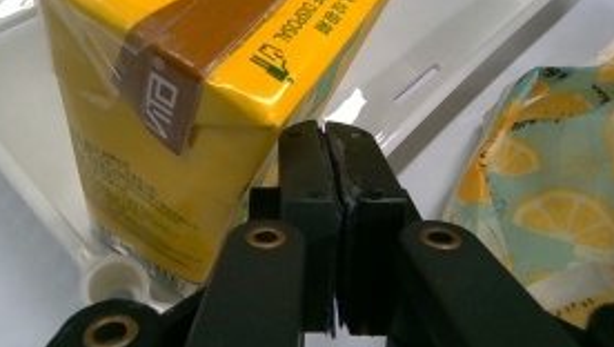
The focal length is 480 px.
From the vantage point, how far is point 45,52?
17.4 centimetres

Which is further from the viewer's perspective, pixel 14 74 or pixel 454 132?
pixel 454 132

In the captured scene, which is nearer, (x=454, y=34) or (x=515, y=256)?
(x=515, y=256)

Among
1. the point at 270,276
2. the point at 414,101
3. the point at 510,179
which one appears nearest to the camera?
the point at 270,276

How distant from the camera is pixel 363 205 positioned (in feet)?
0.263

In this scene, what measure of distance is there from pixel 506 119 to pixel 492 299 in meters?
0.129

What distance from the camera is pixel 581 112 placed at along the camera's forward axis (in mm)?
181

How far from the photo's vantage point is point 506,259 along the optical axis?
15.9cm

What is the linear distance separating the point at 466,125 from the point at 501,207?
2.15 inches

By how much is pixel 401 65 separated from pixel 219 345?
192 mm

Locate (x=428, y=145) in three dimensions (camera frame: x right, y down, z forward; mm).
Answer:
(52, -12, 212)

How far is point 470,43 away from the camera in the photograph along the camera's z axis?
244 millimetres

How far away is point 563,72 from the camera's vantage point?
7.50 inches

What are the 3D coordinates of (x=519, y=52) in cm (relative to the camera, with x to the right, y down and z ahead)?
(11.0, -6.3, 25.6)

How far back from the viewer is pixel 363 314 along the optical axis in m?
0.086

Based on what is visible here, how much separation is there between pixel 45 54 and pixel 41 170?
0.159 feet

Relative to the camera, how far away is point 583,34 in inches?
10.95
